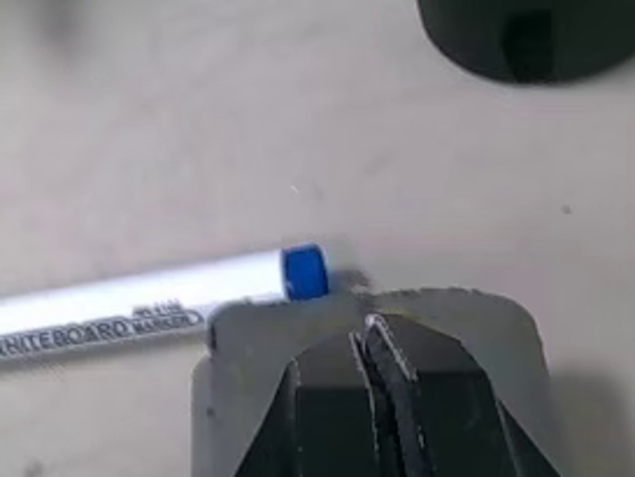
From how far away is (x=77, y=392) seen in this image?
0.182 m

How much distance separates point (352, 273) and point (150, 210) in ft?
0.171

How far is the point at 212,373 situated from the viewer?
0.452 feet

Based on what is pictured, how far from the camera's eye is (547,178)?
0.615ft

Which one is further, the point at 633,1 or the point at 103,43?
the point at 103,43

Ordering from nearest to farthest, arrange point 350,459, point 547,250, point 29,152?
point 350,459 < point 547,250 < point 29,152

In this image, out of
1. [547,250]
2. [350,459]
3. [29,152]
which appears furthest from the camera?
[29,152]

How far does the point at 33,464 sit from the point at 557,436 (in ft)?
0.334

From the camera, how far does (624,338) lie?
0.533 ft

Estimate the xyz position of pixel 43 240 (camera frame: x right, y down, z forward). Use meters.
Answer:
(-0.063, 0.001, 0.210)

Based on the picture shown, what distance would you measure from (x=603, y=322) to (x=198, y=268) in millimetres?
78

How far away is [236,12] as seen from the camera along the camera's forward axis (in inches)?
9.52

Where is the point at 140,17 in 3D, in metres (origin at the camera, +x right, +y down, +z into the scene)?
(-0.048, -0.059, 0.250)

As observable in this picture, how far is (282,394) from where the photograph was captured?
7.9 cm

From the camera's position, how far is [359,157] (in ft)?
0.667

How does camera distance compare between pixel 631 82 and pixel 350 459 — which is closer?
pixel 350 459

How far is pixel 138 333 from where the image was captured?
18.5cm

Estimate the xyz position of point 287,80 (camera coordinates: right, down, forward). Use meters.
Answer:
(-0.007, -0.038, 0.223)

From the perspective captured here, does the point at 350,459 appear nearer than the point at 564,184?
Yes

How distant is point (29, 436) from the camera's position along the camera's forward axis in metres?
0.179

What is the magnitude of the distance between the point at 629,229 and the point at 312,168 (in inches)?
2.67

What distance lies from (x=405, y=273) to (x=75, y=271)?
0.074m

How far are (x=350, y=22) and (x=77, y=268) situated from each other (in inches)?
3.54
